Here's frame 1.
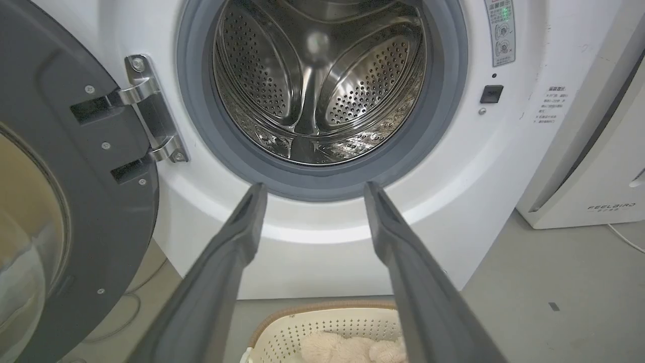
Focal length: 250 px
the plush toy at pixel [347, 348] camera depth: 41.5 centimeters
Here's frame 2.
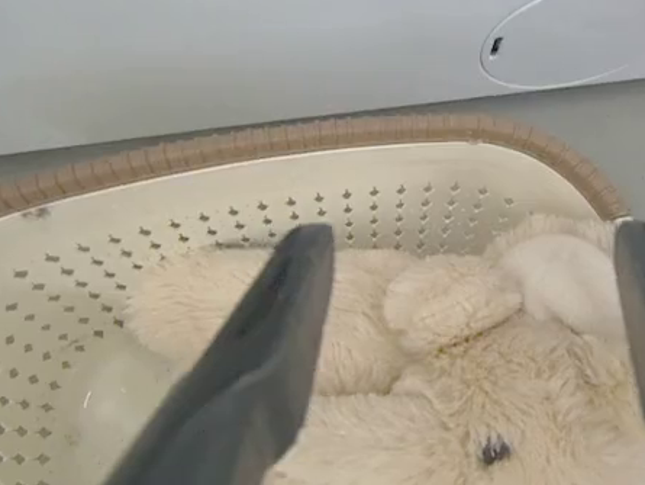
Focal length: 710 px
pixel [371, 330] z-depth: 29.5 centimeters
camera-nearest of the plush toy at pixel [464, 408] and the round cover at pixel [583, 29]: The plush toy
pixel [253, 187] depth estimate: 32.0 centimeters
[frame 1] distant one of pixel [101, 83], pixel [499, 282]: Pixel [499, 282]
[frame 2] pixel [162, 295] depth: 36.0 centimeters
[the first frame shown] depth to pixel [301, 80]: 66.9 centimeters
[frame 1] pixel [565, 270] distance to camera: 61.3 centimeters
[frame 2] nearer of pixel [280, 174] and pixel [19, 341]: Pixel [280, 174]
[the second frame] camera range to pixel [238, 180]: 31.2 centimeters
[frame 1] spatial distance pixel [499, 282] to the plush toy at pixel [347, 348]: 44.0 centimeters
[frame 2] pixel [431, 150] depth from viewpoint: 29.8 centimeters
